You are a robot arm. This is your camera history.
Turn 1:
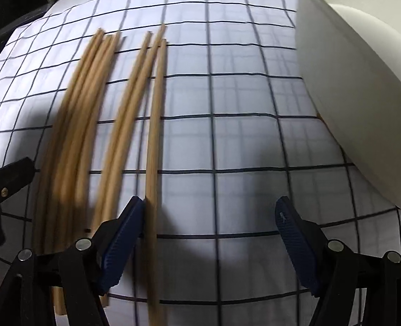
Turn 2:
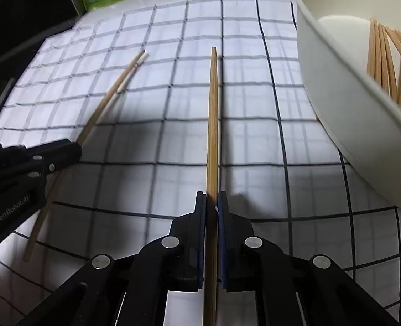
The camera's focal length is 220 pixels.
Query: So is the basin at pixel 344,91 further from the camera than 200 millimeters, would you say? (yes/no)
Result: No.
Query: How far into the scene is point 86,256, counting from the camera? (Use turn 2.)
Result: 136 millimeters.
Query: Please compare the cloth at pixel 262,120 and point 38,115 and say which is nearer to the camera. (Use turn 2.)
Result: The cloth at pixel 262,120.
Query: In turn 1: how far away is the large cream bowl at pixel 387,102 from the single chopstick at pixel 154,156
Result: 131 millimeters.
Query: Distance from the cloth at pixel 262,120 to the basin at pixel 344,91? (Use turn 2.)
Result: 75 millimeters.
